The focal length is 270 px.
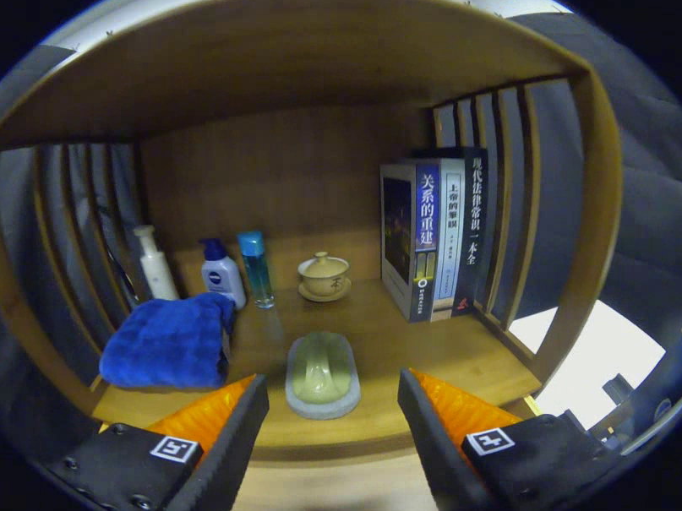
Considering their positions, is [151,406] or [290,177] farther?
[290,177]

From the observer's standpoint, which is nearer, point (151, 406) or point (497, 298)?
point (151, 406)

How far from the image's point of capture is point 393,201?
1.238 ft

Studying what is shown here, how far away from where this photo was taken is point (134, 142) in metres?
0.369

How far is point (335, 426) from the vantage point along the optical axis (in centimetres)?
20.3

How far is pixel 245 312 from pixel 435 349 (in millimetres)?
301

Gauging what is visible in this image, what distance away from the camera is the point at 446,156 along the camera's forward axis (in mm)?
300

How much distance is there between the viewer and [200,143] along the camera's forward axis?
40.6cm

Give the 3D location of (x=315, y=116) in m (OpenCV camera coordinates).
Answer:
(-0.042, -0.278, 0.417)

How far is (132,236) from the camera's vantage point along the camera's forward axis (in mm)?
385

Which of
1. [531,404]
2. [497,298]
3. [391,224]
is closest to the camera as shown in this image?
[531,404]

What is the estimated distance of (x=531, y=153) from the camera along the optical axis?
7.81 inches

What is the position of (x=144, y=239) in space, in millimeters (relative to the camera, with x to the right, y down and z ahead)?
(-338, -34, 381)

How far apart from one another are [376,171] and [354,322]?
0.297 meters

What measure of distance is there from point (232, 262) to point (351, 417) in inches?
13.38

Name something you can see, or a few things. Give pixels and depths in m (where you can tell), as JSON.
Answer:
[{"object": "saucer", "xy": [332, 297], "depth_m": 0.439}, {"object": "clear blue bottle", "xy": [257, 269]}, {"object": "grey-white dish", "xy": [324, 410], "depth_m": 0.208}, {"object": "wooden countertop", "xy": [373, 326], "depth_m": 0.364}, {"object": "blue-capped white bottle", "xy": [222, 275], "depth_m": 0.420}, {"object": "folded blue towel", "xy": [168, 345], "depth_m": 0.248}]

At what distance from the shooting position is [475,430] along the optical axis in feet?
0.235

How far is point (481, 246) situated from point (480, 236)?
0.051ft
